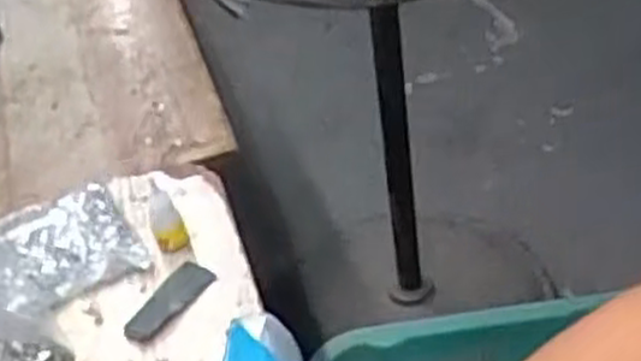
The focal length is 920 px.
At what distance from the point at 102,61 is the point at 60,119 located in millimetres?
343

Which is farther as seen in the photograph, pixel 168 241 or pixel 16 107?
pixel 16 107

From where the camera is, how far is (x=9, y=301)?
2.399 ft

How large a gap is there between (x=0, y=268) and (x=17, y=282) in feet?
0.083

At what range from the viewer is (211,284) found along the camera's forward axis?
0.729 m

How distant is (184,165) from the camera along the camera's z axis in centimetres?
98.1

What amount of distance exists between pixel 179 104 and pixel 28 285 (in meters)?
0.527

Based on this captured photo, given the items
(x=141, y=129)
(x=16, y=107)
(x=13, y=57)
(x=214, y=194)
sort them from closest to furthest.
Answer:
(x=214, y=194), (x=141, y=129), (x=16, y=107), (x=13, y=57)

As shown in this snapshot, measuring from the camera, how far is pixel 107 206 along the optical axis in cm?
83.8

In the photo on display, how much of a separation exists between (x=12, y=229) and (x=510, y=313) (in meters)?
0.931

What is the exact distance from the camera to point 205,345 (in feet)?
2.176

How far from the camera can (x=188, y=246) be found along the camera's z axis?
2.560 ft

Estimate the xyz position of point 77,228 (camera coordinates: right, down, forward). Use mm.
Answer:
(-205, 40, 795)

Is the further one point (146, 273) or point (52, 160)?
point (52, 160)

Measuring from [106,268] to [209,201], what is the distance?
0.144m

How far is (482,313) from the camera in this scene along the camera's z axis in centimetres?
150.5

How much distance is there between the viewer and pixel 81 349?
65.7 cm

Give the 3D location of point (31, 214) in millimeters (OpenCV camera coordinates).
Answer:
(-252, 30, 826)

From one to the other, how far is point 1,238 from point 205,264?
0.565 ft

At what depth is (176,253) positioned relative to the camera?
776mm

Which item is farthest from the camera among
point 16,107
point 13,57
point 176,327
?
point 13,57

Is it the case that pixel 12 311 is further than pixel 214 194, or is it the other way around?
pixel 214 194

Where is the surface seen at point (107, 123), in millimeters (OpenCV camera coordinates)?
(-265, -71, 1174)
